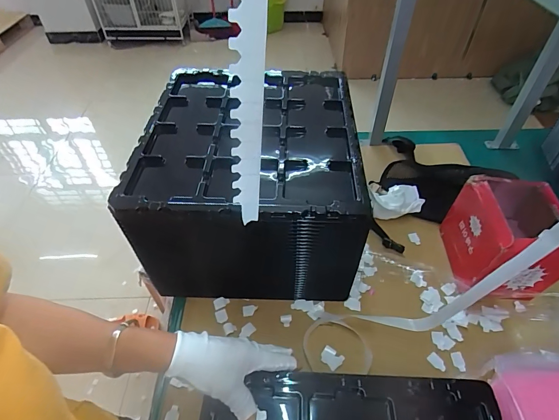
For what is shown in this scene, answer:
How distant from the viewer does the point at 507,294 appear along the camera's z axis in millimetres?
541

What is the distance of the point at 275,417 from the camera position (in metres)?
0.385

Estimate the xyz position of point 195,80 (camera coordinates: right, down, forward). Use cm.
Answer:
(-16.0, -24.6, 64.8)

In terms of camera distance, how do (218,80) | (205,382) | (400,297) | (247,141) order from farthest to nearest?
(218,80) → (400,297) → (205,382) → (247,141)

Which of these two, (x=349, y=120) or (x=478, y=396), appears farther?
(x=349, y=120)

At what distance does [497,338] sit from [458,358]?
0.080 meters

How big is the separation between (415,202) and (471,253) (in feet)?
0.501

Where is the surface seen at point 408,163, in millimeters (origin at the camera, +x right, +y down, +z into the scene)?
(278, -100, 732)

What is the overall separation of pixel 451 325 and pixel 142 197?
498mm

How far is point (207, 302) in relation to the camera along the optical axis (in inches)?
23.22

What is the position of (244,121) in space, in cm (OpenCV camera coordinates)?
(-3.2, -8.0, 31.1)

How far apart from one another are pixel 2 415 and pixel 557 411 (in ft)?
1.668

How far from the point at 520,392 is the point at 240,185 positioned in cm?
39.8

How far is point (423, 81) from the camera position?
2.448 metres

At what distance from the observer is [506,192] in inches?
21.78

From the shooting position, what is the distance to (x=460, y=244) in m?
0.581

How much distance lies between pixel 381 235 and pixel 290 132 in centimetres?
26.0

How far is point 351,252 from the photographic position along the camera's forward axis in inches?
23.09

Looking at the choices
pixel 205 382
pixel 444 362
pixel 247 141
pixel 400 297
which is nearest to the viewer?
pixel 247 141

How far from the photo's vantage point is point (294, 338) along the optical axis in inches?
21.46

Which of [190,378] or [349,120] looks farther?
[349,120]

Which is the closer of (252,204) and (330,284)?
(252,204)

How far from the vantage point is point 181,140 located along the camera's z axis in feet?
1.808
